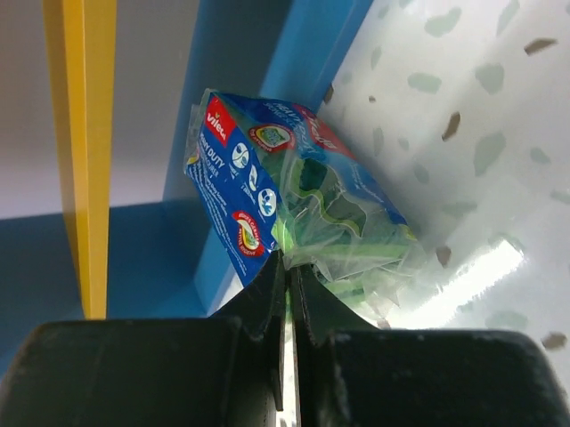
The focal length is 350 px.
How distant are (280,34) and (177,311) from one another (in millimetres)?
337

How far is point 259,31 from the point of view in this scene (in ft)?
0.885

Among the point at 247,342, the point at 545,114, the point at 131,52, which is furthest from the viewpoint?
the point at 131,52

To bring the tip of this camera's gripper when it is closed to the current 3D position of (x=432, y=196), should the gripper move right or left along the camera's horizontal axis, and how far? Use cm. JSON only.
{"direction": "right", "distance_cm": 7.5}

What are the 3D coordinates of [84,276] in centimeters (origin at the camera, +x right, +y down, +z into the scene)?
(-18.5, 5.1, 30.9)

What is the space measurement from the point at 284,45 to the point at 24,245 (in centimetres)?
39.0

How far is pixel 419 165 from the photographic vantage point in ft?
0.617

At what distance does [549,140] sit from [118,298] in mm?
435

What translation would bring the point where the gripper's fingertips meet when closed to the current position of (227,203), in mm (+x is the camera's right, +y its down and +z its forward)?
(-30, -26, 21)

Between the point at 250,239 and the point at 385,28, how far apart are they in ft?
0.458

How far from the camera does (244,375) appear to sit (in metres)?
0.043

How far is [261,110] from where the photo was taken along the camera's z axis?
180 mm

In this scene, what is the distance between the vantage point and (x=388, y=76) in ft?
0.641

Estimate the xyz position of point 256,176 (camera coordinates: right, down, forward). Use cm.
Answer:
(-1.6, -1.8, 15.2)

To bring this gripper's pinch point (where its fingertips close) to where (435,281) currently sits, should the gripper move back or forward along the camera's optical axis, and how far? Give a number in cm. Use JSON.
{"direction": "forward", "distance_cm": 4.1}

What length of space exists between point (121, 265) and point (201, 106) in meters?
0.332

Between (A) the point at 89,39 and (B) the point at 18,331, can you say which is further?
(B) the point at 18,331

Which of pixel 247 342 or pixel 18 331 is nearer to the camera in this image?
pixel 247 342

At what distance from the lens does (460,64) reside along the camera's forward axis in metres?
0.163

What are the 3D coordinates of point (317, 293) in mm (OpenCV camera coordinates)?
(7, 21, 97)

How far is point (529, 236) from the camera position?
0.150 meters

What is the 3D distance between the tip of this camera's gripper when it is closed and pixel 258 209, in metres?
0.026

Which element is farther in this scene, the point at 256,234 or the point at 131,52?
the point at 131,52

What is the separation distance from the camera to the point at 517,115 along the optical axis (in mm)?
147

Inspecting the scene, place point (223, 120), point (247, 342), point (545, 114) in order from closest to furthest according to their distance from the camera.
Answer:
point (247, 342) → point (545, 114) → point (223, 120)

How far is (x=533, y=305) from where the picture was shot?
152 millimetres

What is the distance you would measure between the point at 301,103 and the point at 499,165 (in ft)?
0.438
